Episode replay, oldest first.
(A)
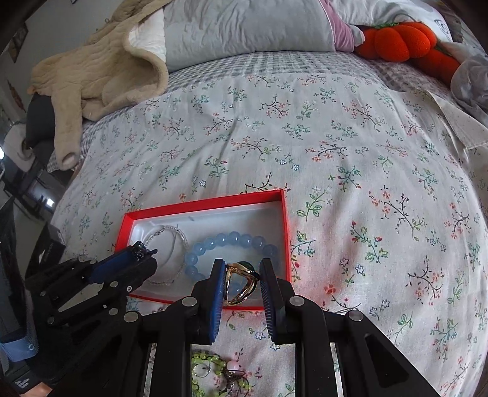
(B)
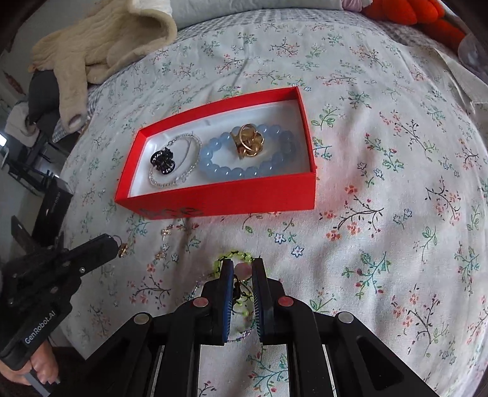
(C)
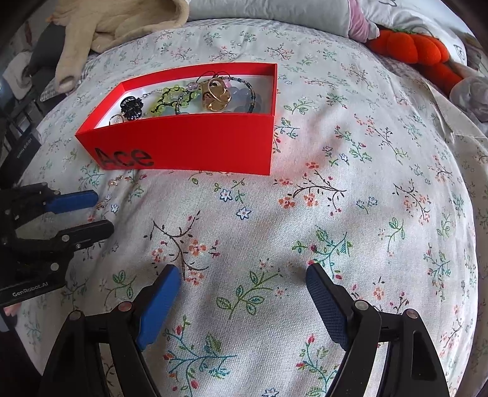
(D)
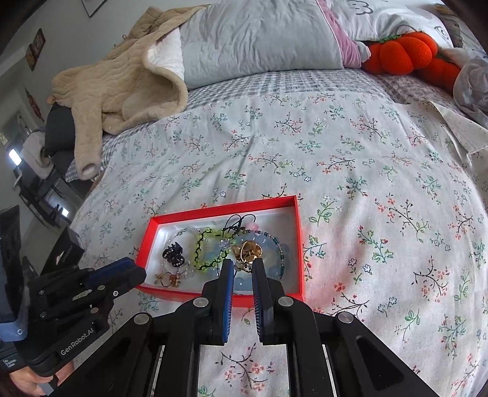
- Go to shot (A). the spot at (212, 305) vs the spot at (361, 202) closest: spot at (212, 305)
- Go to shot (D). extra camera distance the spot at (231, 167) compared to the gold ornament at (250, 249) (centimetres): 16
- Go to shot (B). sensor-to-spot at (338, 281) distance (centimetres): 13
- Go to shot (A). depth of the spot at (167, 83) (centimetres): 42
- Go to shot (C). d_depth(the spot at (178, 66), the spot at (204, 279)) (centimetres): 20
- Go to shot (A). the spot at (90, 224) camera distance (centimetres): 28
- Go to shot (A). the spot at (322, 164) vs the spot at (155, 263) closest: spot at (155, 263)
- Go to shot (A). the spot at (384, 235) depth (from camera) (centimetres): 16
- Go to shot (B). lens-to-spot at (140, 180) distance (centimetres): 19
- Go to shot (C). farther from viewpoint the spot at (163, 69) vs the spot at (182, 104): spot at (163, 69)
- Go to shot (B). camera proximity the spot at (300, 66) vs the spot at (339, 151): spot at (339, 151)
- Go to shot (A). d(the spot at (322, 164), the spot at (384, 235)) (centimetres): 11
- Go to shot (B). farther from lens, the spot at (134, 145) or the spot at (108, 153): spot at (108, 153)
